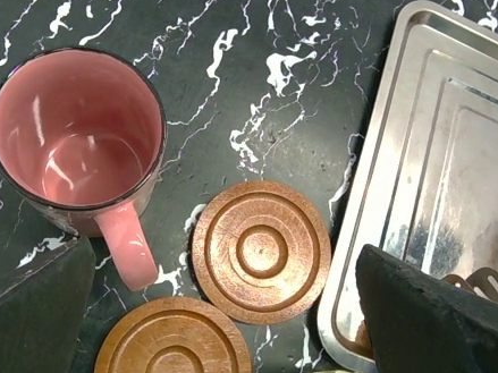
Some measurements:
the rectangular steel tray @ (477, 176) side relative to gripper (left/right) - right
camera-to-rectangular steel tray distance - 41 centimeters
